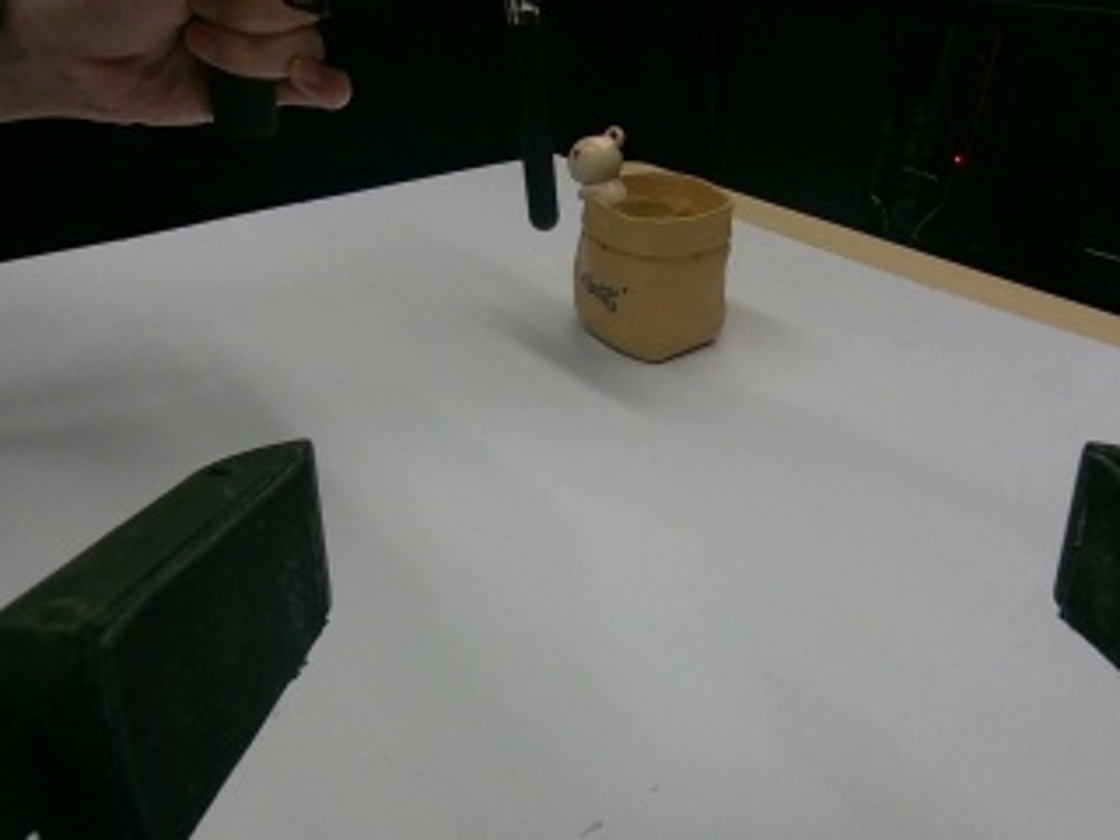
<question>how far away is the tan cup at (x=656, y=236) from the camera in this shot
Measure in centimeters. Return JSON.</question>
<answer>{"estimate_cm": 35.2}</answer>
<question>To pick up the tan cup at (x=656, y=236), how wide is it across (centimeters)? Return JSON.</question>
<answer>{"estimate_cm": 7.2}</answer>
